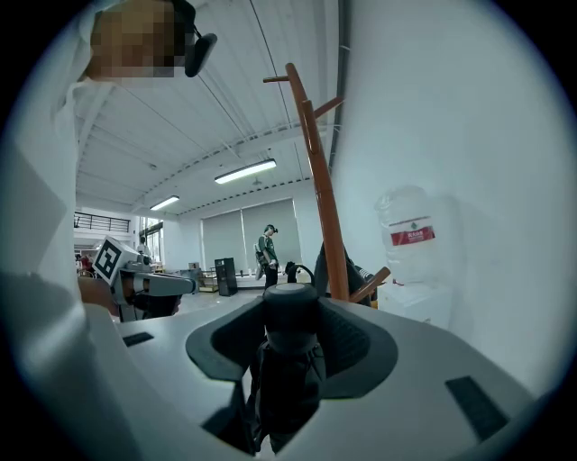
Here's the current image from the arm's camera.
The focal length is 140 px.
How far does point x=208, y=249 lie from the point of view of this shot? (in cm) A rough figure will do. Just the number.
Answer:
411
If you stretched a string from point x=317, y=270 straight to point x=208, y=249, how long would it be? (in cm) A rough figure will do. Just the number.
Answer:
478
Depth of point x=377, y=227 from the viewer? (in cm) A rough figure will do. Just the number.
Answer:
129
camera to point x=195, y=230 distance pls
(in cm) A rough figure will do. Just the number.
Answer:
412
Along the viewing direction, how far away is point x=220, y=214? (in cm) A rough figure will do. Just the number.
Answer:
413
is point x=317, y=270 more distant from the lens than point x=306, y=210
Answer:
No.
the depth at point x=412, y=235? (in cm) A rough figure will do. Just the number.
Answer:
46
